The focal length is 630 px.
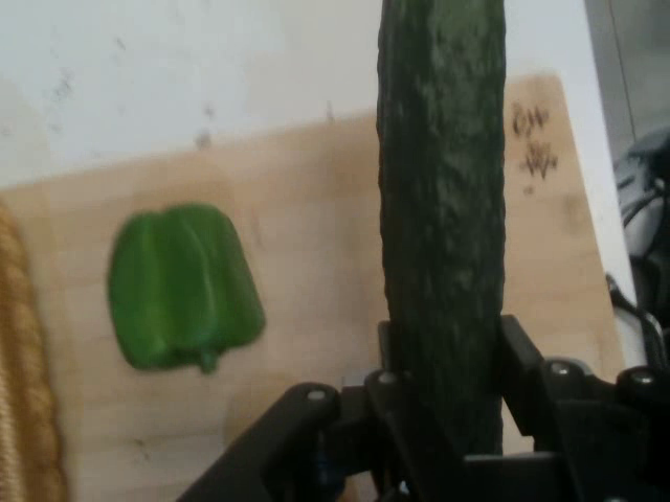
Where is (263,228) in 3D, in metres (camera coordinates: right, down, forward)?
(-0.040, -0.012, 0.348)

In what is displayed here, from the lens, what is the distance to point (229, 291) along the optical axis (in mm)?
309

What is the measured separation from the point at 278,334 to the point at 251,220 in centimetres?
6.5

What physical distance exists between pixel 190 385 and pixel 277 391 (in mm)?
49

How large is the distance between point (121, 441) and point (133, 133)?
0.18 metres

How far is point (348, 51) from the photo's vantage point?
0.37 meters

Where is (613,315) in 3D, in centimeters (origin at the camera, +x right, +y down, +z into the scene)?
(14.0, 3.3, 32.2)

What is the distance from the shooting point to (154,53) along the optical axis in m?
0.40

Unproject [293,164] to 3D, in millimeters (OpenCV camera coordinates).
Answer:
(-23, -47, 348)

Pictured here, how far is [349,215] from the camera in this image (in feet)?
1.12

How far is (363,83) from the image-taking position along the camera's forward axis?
370 millimetres

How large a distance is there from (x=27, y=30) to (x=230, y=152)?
176 millimetres

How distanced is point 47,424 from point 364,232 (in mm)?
201

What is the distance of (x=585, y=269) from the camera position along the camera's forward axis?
1.057 feet

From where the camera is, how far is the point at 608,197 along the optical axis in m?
0.35

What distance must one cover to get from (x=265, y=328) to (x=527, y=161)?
6.48 inches

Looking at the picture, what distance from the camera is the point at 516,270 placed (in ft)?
1.07

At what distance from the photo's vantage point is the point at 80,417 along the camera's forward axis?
0.36 m
